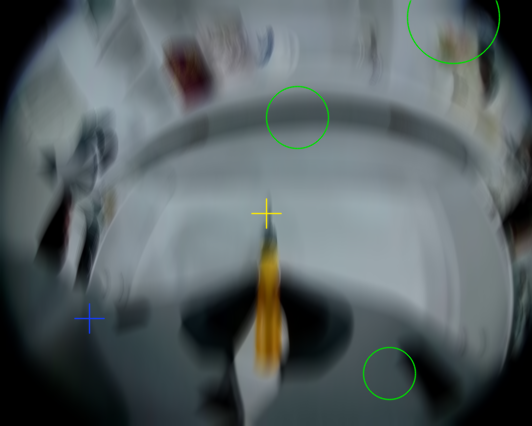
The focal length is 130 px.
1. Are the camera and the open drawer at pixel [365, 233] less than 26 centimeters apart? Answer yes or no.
Yes.
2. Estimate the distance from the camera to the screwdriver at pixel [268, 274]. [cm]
10.8 centimeters.
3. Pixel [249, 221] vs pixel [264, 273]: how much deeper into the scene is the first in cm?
5.7 centimeters.
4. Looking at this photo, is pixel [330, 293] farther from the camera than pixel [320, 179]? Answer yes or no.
No.
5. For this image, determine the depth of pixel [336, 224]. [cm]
14.1 centimeters.
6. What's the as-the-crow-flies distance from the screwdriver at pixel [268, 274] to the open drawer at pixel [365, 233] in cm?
12.2 centimeters.
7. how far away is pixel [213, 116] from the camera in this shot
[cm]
7.4 centimeters.
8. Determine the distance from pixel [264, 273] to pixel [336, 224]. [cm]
10.0 centimeters.
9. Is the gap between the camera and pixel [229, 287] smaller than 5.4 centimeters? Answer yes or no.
No.
